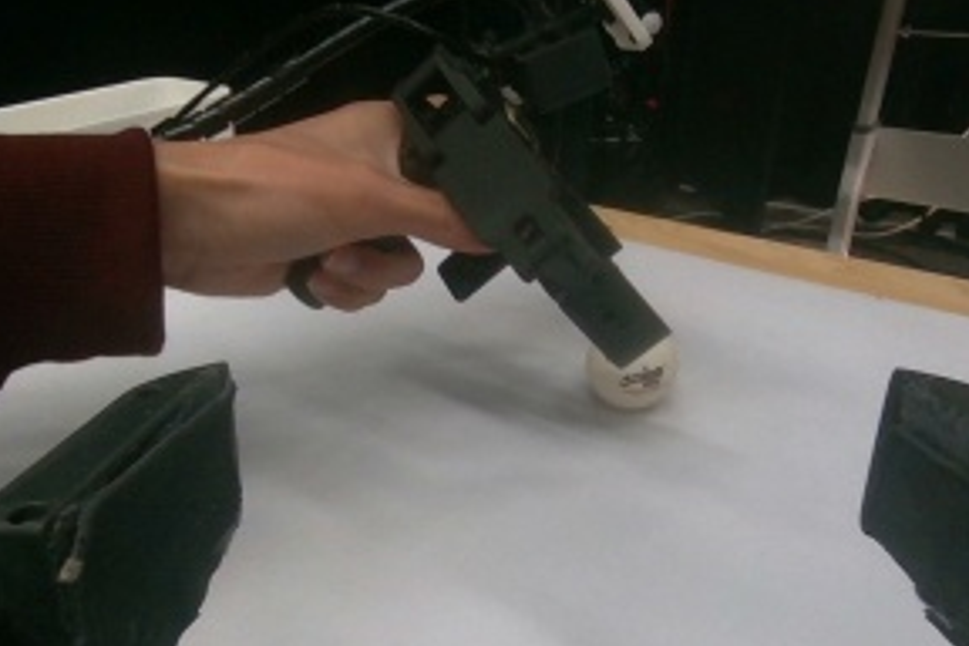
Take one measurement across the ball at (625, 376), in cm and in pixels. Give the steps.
Real span ≈ 3.6 cm
Edge pixels: (591, 381), (674, 371)
Span in pixels = √((674 - 591)² + (381 - 371)²) = 84 px
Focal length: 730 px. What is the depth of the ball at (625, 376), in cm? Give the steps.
Depth = focal length · real span / span in pixels = 730 · 3.6 / 84 = 31.3 cm
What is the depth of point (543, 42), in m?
0.25
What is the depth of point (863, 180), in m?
1.59
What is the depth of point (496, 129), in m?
0.24
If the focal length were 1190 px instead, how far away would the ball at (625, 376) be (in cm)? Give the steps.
Depth = focal length · real span / span in pixels = 1190 · 3.6 / 84 = 51.0 cm
